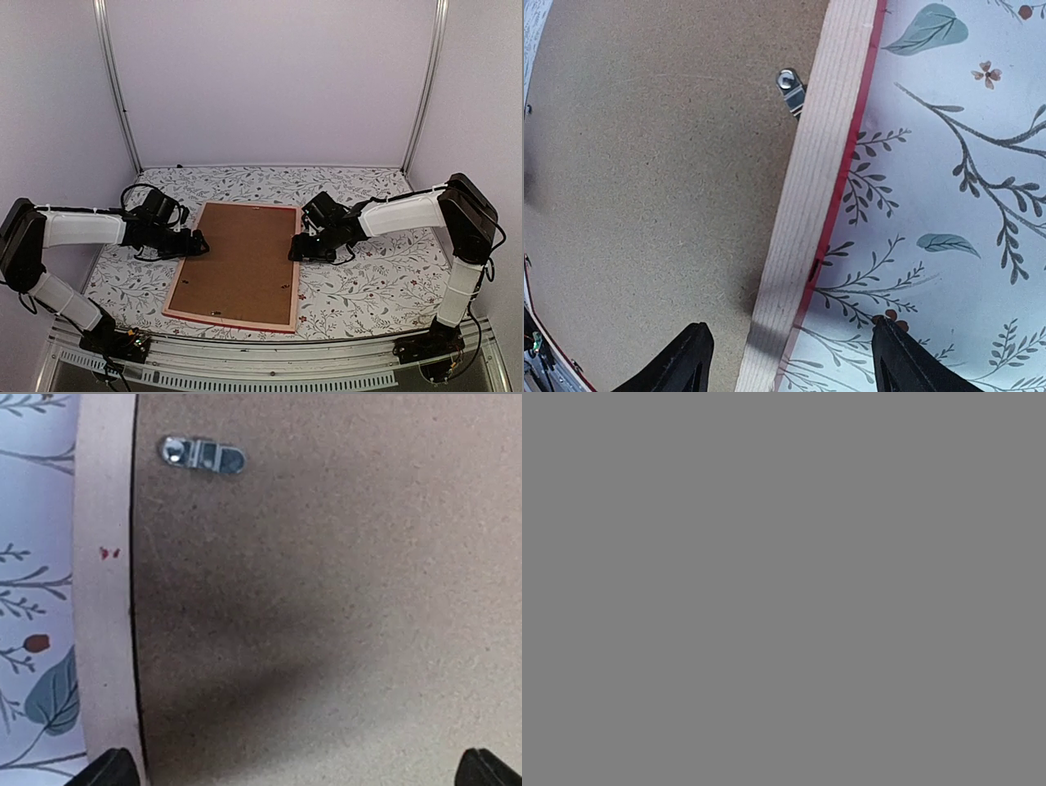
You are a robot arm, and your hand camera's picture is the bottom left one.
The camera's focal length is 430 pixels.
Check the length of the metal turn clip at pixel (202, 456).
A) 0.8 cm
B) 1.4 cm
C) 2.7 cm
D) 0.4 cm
C)
